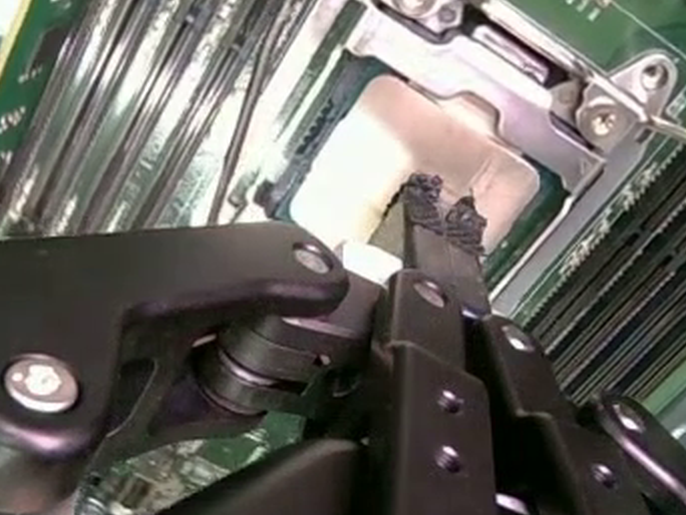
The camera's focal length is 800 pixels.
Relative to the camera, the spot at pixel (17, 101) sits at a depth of 6.0 inches.
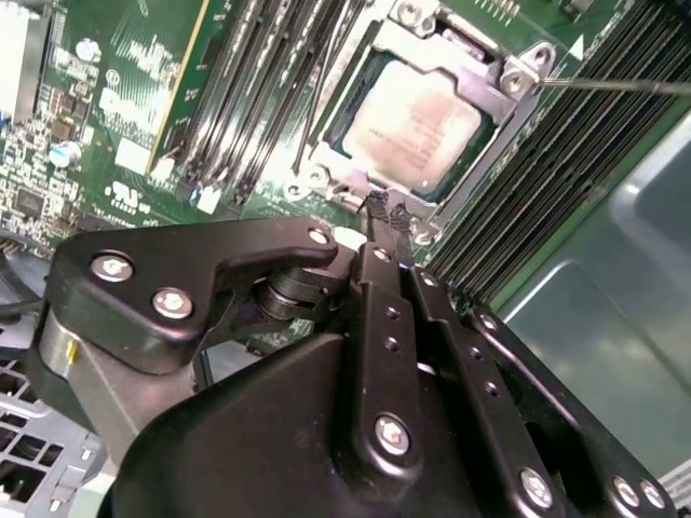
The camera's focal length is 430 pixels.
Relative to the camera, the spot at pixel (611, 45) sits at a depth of 6.1 inches.
